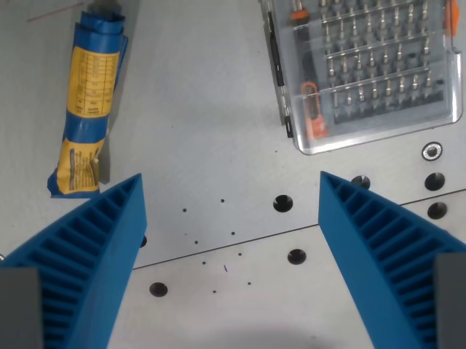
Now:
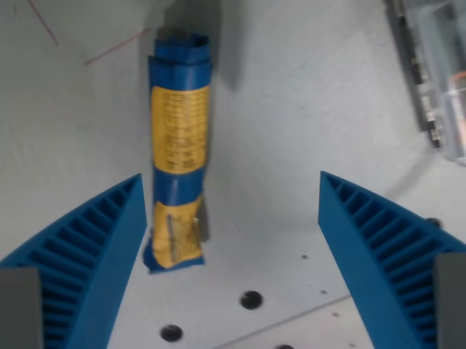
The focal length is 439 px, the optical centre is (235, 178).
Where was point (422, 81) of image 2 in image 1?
[283, 85]
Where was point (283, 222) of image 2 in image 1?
[171, 179]
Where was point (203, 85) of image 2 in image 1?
[112, 52]
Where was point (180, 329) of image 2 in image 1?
hidden
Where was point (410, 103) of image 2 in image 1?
[276, 101]
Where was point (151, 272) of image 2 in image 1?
[52, 196]
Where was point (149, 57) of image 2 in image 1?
[76, 23]
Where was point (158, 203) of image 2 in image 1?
[65, 139]
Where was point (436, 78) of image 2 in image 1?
[290, 83]
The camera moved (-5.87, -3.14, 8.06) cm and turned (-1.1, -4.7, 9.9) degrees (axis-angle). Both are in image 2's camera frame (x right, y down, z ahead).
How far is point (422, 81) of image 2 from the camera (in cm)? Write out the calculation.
In image 1: (283, 85)
Lens distortion: small
Without the rotation = (283, 85) rotated by (1.1, 4.7, -9.9) degrees = (302, 65)
Parallax in x = 302 - 422 = -120 px
Pixels from centre = 302 - 235 = 67 px
Depth = (focal length * move right - pixels from centre * move ahead) / parallax = (439 * (-5.87) - 67 * 8.06) / (-120) = (-2576.93 - 540.02) / (-120) = -3116.95 / (-120) = 26.0 cm
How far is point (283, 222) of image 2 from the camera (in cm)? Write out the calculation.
In image 1: (171, 179)
Lens distortion: small
Without the rotation = (171, 179) rotated by (1.1, 4.7, -9.9) degrees = (208, 178)
Parallax in x = 208 - 283 = -75 px
Pixels from centre = 208 - 235 = -27 px
Depth = (focal length * move right - pixels from centre * move ahead) / parallax = (439 * (-5.87) - (-27) * 8.06) / (-75) = (-2576.93 - (-217.62)) / (-75) = -2359.31 / (-75) = 31.5 cm
